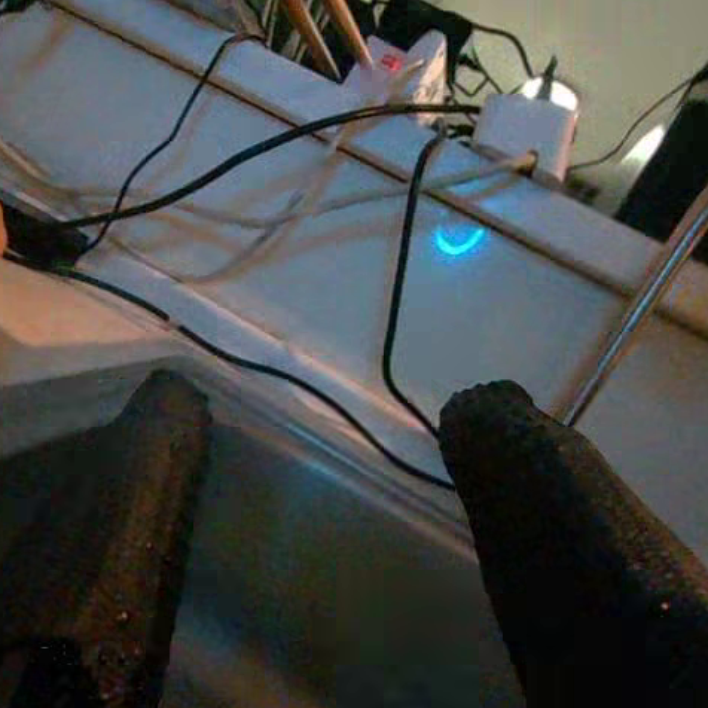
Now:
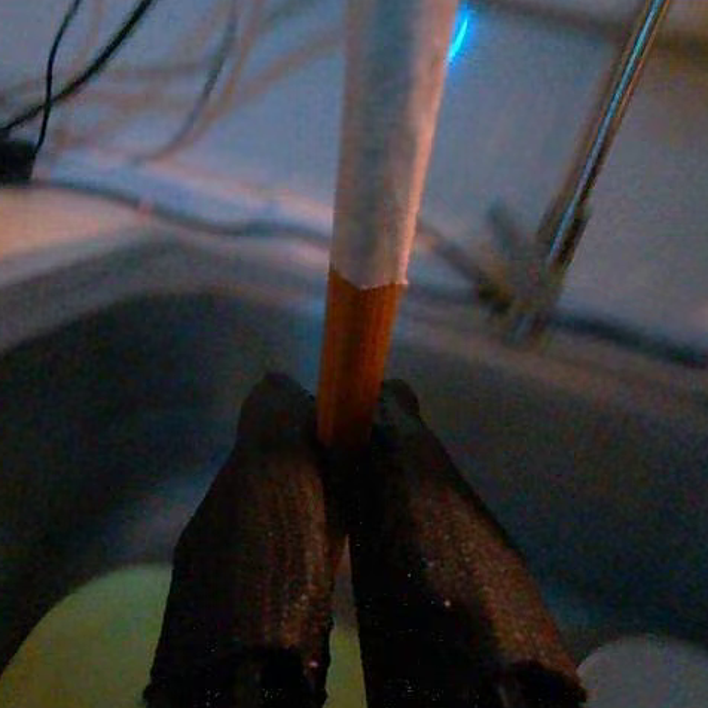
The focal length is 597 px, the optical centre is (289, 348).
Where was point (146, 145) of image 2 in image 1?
[189, 268]
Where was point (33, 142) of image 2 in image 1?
[89, 238]
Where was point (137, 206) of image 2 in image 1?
[166, 322]
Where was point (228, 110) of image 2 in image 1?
[271, 261]
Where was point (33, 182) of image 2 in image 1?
[78, 274]
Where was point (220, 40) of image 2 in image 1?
[282, 203]
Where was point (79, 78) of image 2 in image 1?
[152, 204]
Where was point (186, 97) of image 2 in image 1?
[238, 240]
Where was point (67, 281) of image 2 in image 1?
[92, 388]
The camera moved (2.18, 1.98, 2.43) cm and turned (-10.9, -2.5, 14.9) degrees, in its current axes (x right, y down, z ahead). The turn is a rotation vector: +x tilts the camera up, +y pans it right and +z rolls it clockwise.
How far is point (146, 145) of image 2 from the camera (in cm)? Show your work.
Same point in image 1: (189, 268)
Lens distortion: small
Corrected for the turn = (189, 268) rotated by (10.9, 2.5, -14.9) degrees = (179, 177)
Parallax in x = 179 - 146 = 33 px
Pixels from centre = 179 - 289 = -110 px
Depth = (focal length · move right - pixels from centre · move ahead) / parallax = (597 · 2.18 - (-110) · 2.43) / 33 = (1301.46 - (-267.3)) / 33 = 1568.76 / 33 = 47.5 cm
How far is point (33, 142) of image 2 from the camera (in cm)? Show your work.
Same point in image 1: (89, 238)
Lens distortion: small
Corrected for the turn = (89, 238) rotated by (10.9, 2.5, -14.9) degrees = (72, 174)
Parallax in x = 72 - 33 = 39 px
Pixels from centre = 72 - 289 = -217 px
Depth = (focal length · move right - pixels from centre · move ahead) / parallax = (597 · 2.18 - (-217) · 2.43) / 39 = (1301.46 - (-527.31)) / 39 = 1828.77 / 39 = 46.9 cm
